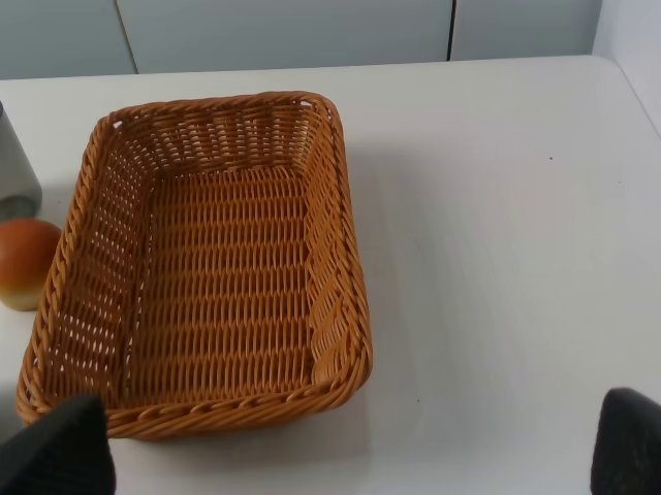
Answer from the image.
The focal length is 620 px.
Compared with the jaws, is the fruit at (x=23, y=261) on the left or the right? left
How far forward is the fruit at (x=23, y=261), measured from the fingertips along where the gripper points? 12.2 in
